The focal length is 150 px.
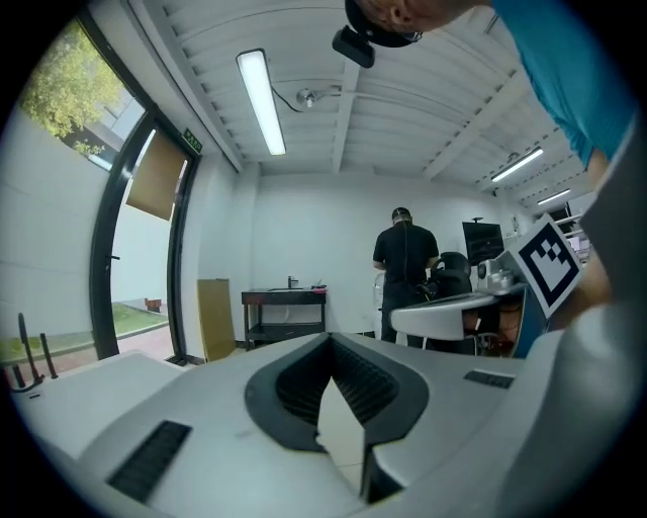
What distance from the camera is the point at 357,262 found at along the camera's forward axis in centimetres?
220.1

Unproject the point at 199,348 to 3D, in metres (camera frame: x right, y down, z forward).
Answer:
(-1.371, 1.010, 1.225)

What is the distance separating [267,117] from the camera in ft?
3.518

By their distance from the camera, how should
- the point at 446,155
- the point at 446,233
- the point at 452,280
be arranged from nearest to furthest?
the point at 452,280
the point at 446,155
the point at 446,233

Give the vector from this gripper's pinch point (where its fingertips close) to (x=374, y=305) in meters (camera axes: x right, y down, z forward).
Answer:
(0.664, 0.628, 1.893)

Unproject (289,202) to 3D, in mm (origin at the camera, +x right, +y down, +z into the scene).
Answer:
(-564, -827, 2275)

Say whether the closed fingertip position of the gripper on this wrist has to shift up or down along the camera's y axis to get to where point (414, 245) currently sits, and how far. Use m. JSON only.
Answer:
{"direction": "up", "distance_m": 0.138}

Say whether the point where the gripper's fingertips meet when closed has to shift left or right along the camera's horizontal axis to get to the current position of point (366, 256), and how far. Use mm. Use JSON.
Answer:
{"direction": "right", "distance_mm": 593}

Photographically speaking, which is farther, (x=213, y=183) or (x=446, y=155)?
(x=446, y=155)

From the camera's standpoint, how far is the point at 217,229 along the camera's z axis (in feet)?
5.619

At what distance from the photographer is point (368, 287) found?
7.090ft

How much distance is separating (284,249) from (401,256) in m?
1.592

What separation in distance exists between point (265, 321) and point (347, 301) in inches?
48.11

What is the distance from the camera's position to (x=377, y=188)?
2367 mm

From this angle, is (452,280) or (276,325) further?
(276,325)

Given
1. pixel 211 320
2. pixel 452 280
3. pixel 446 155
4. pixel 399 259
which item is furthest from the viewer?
pixel 446 155

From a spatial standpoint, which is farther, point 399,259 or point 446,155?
point 446,155

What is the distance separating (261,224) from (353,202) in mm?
1467

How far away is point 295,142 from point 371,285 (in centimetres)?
236.1

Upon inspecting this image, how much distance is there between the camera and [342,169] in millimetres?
2392

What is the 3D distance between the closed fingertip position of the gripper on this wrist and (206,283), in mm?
1904

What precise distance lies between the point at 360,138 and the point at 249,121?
1.501 m

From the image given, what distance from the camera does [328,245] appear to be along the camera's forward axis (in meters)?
2.215

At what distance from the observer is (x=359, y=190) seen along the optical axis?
2.349m

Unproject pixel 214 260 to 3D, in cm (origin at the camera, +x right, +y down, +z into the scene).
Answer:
(-137.2, 5.9, 164.7)

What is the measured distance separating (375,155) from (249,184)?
2067 millimetres

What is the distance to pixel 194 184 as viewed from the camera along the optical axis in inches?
57.33
